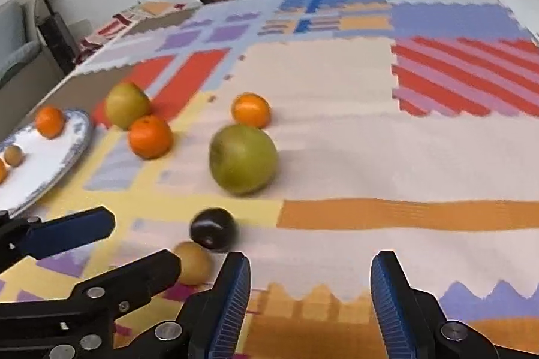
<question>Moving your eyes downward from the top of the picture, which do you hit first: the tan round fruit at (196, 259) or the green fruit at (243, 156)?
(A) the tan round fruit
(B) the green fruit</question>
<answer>B</answer>
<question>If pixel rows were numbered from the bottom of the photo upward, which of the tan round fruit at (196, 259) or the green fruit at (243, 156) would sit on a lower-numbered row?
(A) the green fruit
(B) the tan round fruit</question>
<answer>B</answer>
